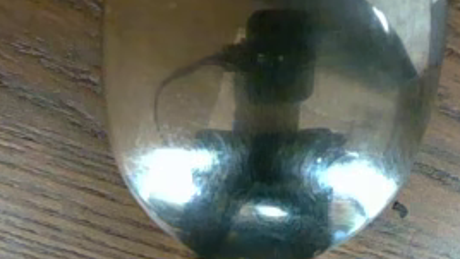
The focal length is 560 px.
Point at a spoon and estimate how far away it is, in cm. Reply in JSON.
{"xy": [273, 6], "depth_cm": 6.9}
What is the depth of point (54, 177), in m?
0.089
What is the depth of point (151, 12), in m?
0.071
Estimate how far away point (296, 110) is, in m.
0.072
